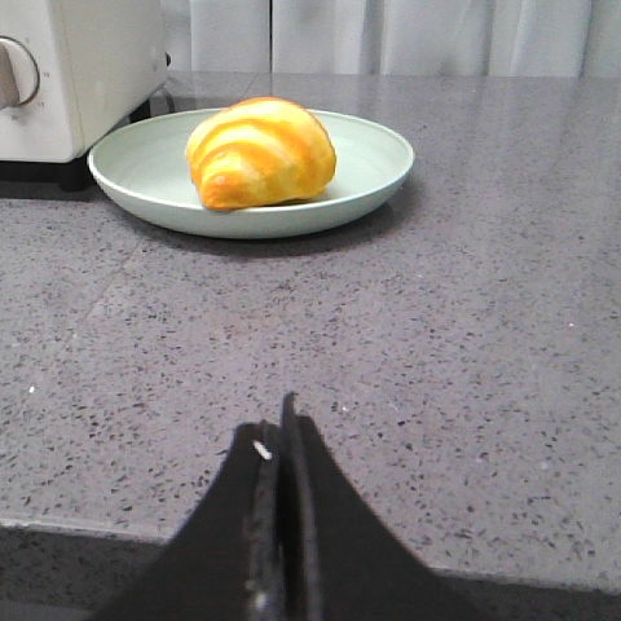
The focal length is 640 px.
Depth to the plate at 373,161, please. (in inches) approx. 16 inches
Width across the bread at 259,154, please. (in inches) approx. 3 inches
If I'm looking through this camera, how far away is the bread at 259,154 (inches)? approx. 12 inches
